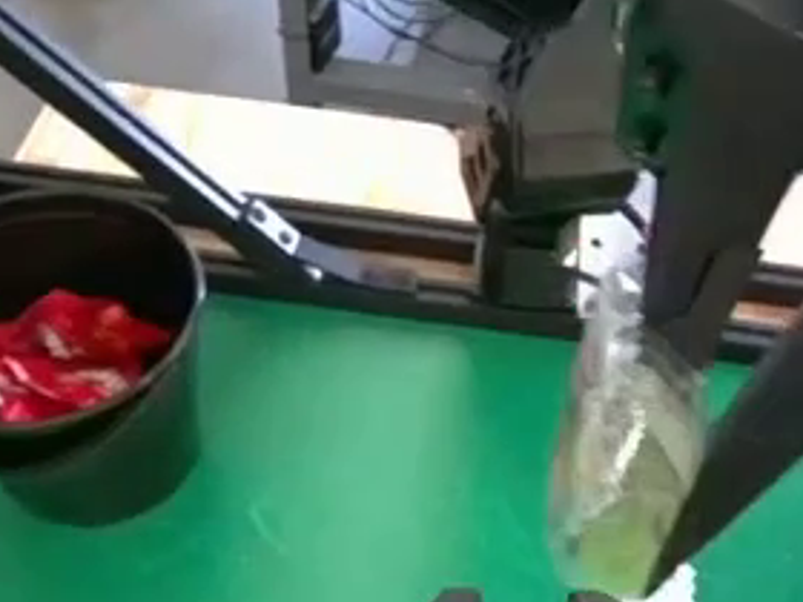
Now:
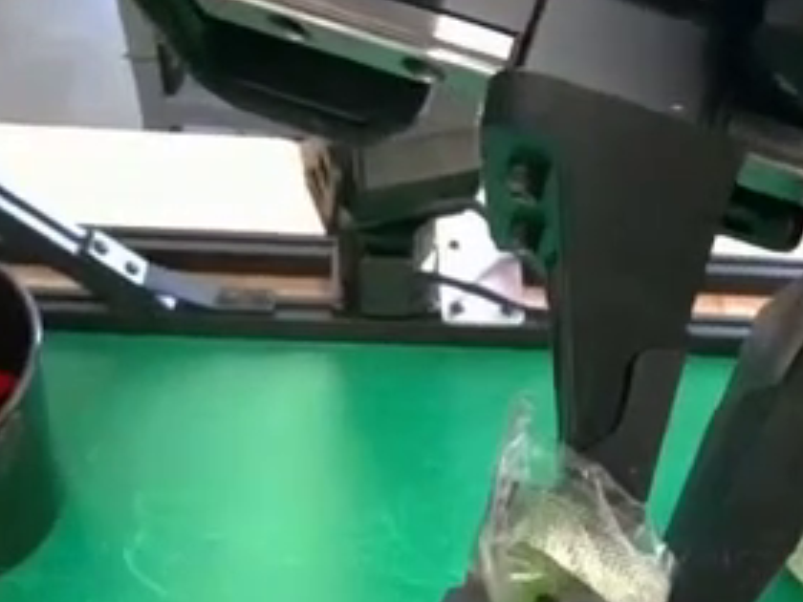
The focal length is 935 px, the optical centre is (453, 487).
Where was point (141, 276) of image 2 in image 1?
[293, 246]
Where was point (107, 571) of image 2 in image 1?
[234, 524]
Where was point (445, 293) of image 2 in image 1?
[583, 290]
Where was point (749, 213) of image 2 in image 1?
moved
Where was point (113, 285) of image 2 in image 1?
[266, 252]
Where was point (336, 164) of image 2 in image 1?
[496, 154]
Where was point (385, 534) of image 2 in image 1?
[501, 519]
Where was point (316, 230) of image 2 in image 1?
[465, 217]
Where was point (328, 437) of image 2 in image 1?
[454, 419]
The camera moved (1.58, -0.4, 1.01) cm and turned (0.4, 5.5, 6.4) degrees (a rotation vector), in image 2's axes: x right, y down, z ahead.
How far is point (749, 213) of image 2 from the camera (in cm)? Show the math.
Same point in image 1: it moved, so can't triangulate
Depth by eye ≈ 14.1 cm
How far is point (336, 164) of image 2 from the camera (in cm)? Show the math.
Same point in image 1: (496, 154)
Lens distortion: small
With the camera's turn undone = (496, 154) rotated by (-0.4, -5.5, -6.4) degrees = (369, 163)
Disparity in x = 369 - 336 = 33 px
Pixels from centre = 369 - 453 = -84 px
Depth = (focal length * move right - pixels from centre * move ahead) / disparity = (935 * 1.58 - (-84) * 1.01) / 33 = (1477.3 - (-84.84)) / 33 = 1562.14 / 33 = 47.3 cm
